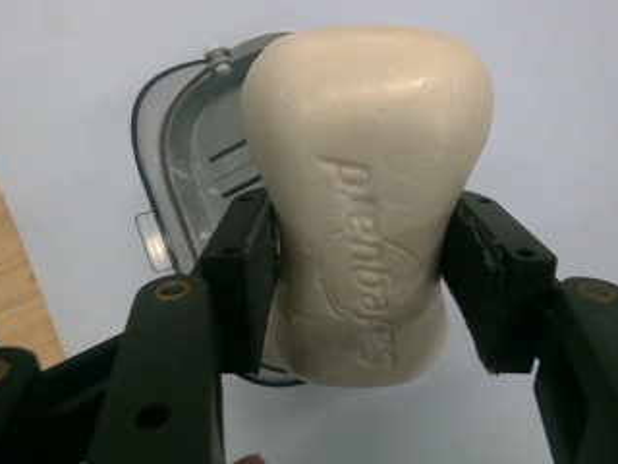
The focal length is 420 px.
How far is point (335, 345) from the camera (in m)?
0.102
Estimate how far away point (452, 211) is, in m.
0.099
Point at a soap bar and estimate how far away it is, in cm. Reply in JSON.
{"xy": [365, 103], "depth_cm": 8.2}
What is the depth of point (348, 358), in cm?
10.3
